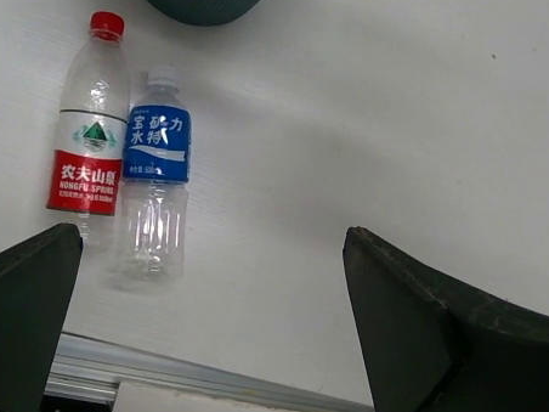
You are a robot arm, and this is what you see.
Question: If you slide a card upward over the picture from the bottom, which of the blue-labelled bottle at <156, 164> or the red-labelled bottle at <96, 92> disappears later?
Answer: the red-labelled bottle

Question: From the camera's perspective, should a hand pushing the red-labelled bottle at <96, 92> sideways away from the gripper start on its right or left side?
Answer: right

